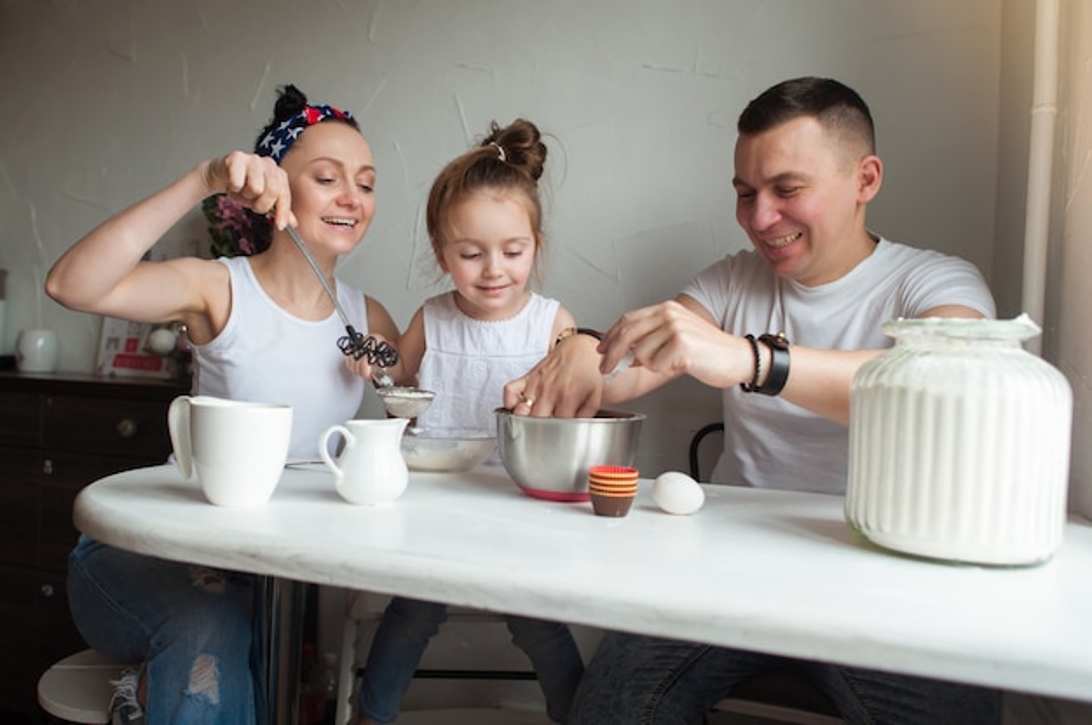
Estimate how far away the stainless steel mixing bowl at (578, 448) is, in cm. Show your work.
Endpoints: (497, 448), (636, 452)
Physical span ≈ 16.6 cm
Span in the image = sqrt((636 - 497)^2 + (452 - 448)^2) = 139 px
Focal length ≈ 860 px
Depth = focal length * physical span / span in the image = 860 * 16.6 / 139 = 102.7 cm
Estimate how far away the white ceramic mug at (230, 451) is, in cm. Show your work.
Endpoints: (169, 432), (292, 432)
Physical span ≈ 13.0 cm
Span in the image = 292 - 169 = 123 px
Depth = focal length * physical span / span in the image = 860 * 13.0 / 123 = 90.9 cm
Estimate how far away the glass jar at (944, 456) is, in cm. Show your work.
Endpoints: (958, 318), (958, 562)
Physical span ≈ 21.4 cm
Span in the image = 562 - 318 = 244 px
Depth = focal length * physical span / span in the image = 860 * 21.4 / 244 = 75.4 cm
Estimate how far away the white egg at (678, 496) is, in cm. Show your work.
Endpoints: (652, 494), (705, 494)
Physical span ≈ 6.0 cm
Span in the image = 705 - 652 = 53 px
Depth = focal length * physical span / span in the image = 860 * 6.0 / 53 = 97.4 cm
